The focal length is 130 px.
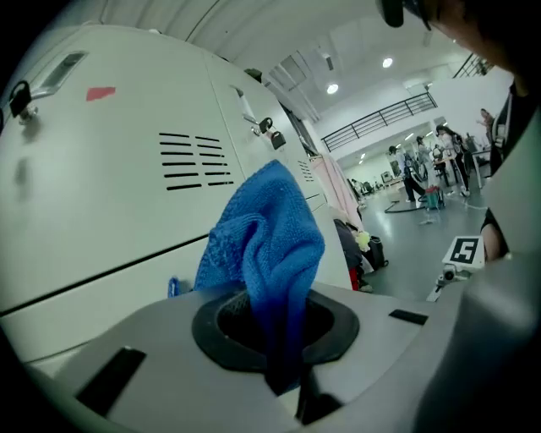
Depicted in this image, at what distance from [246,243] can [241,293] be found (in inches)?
1.19

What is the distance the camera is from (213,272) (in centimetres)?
7.9

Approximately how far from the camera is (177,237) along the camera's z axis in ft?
0.258

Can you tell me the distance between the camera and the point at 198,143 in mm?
110

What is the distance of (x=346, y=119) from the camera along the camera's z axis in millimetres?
3785

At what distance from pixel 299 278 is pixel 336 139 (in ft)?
18.963

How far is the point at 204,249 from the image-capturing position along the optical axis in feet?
0.296

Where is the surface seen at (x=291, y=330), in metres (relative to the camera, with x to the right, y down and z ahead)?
(0.014, 0.075, 0.066)

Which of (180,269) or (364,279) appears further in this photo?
(364,279)

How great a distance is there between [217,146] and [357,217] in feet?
3.777

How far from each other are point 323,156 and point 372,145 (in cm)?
490.1

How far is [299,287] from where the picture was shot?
0.068 metres

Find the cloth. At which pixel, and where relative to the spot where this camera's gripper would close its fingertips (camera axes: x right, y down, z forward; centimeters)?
(266, 241), offset (-1.0, -3.8, -3.6)

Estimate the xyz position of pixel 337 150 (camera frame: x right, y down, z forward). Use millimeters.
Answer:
(2658, -2536, 4361)

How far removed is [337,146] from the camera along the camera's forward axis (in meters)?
4.331

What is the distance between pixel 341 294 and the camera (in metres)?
0.062

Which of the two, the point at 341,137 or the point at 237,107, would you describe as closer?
the point at 237,107

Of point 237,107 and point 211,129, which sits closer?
point 211,129

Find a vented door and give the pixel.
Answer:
(128, 170)
